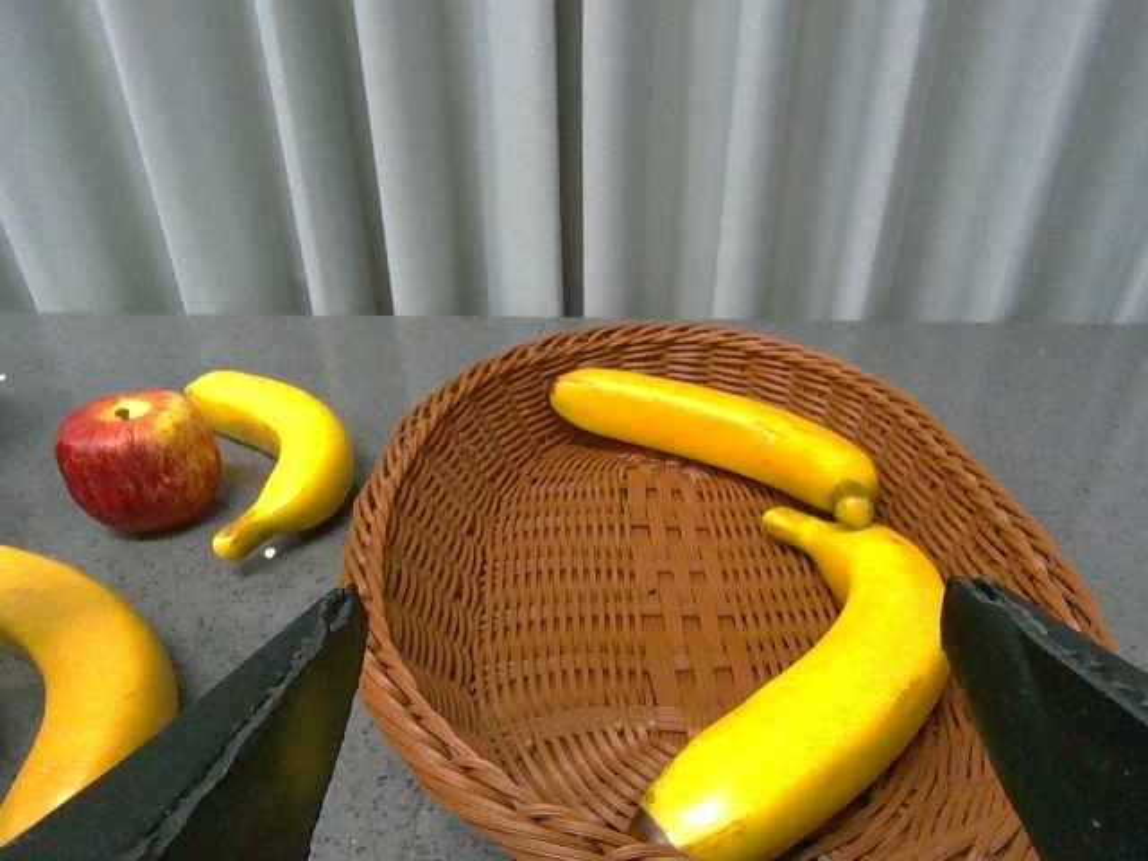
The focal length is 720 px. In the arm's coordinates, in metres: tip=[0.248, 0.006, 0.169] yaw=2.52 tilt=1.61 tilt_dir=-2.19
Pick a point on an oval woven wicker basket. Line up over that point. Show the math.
Oval woven wicker basket: pixel (580, 596)
Spot straight below the gripper: below the image
Gap right in the image ~ -0.008 m
Gap up in the image ~ 0.166 m
Image right, in the arm's axes = (cos(yaw), sin(yaw)) = (cos(2.52), sin(2.52)) = (-0.813, 0.582)
Image up, in the arm's axes = (-sin(yaw), cos(yaw)) = (-0.582, -0.813)
Move = gap right * image right + gap up * image up = -0.008 * (-0.813, 0.582) + 0.166 * (-0.582, -0.813) = (-0.090, -0.140) m
Goal = tip + move = (0.248, 0.006) + (-0.090, -0.140) = (0.158, -0.134) m
Distance to move = sqrt((-0.090)**2 + (-0.140)**2) = 0.166 m
Lined up already (within 0.02 m)? 0.166 >= 0.02, so no
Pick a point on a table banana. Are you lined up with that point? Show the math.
Table banana: pixel (720, 429)
Spot straight below the gripper: below the image
Gap right in the image ~ 0.064 m
Gap up in the image ~ 0.254 m
Image right, in the arm's axes = (cos(yaw), sin(yaw)) = (cos(2.52), sin(2.52)) = (-0.813, 0.582)
Image up, in the arm's axes = (-sin(yaw), cos(yaw)) = (-0.582, -0.813)
Move = gap right * image right + gap up * image up = 0.064 * (-0.813, 0.582) + 0.254 * (-0.582, -0.813) = (-0.200, -0.169) m
Goal = tip + move = (0.248, 0.006) + (-0.200, -0.169) = (0.048, -0.163) m
Distance to move = sqrt((-0.200)**2 + (-0.169)**2) = 0.262 m
Lined up (within 0.02 m)? 0.262 >= 0.02, so no
